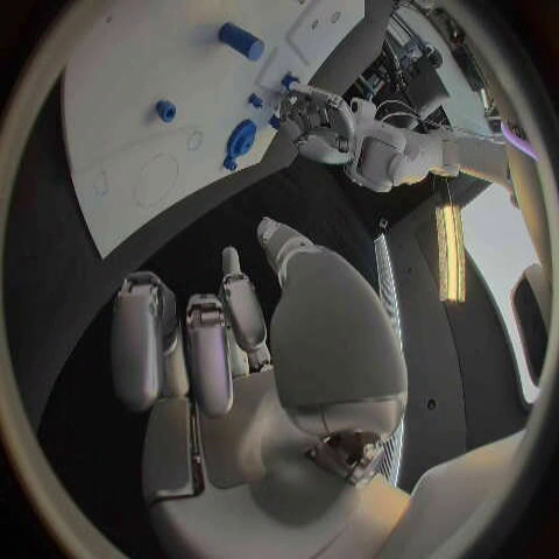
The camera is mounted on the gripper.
What distance is the spot at pixel 200,154 from the camera at? Answer in a sentence. The distance from the camera to the spot at pixel 200,154 is 183 mm.
What's the distance to the spot at pixel 221,115 from the camera position? Answer in a sentence. Seen from the camera, the spot at pixel 221,115 lies at a depth of 158 mm.
Can you tell how much farther the camera is from the spot at pixel 375,231 than from the spot at pixel 175,150? Answer in a sentence. The distance from the camera to the spot at pixel 375,231 exceeds that to the spot at pixel 175,150 by 2286 mm.
